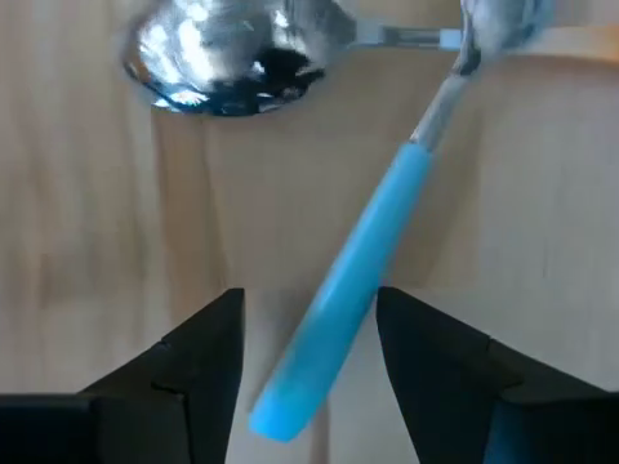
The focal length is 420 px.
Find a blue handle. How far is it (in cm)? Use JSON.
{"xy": [302, 380], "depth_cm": 11.4}
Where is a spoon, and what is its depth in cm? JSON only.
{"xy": [502, 21], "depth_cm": 10.8}
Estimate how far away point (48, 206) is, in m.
0.107
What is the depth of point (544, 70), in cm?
12.0
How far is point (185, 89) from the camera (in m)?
0.101
